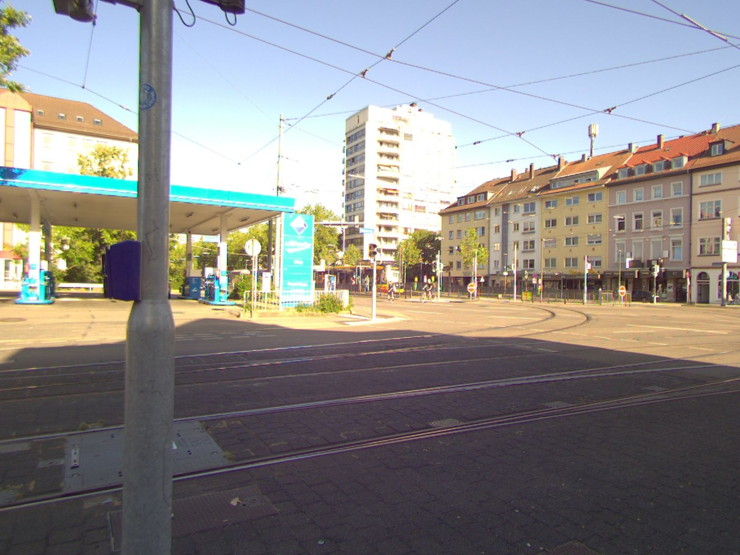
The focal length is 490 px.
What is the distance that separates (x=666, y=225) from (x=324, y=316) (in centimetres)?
5395

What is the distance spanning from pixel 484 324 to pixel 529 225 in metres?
66.6

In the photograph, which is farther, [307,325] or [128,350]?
[307,325]

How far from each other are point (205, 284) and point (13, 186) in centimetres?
974

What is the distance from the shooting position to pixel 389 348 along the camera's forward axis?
9.70m

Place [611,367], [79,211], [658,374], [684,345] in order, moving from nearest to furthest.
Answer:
[658,374] < [611,367] < [684,345] < [79,211]

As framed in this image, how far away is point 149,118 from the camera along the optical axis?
1.58 meters

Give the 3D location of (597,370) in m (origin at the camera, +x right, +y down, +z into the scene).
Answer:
(3.55, 1.40, 7.68)

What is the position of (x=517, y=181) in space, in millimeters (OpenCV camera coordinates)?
(23923, -14890, 79657)

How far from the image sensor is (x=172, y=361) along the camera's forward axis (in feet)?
25.5

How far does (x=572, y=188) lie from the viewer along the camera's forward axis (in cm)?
6798

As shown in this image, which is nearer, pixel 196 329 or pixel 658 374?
pixel 658 374

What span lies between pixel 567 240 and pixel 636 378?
66648 mm

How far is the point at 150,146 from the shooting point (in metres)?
1.63

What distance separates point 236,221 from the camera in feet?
101

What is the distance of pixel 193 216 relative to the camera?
29.0 meters

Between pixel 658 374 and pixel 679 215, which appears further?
pixel 679 215

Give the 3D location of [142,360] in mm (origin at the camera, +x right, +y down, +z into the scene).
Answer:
(-3648, 1290, 7800)

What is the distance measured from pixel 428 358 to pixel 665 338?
747 cm

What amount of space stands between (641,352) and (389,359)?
5.17 meters

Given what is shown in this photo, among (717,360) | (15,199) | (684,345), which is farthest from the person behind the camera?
(15,199)

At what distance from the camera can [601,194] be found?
64.4 meters

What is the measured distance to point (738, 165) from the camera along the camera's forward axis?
51544 millimetres
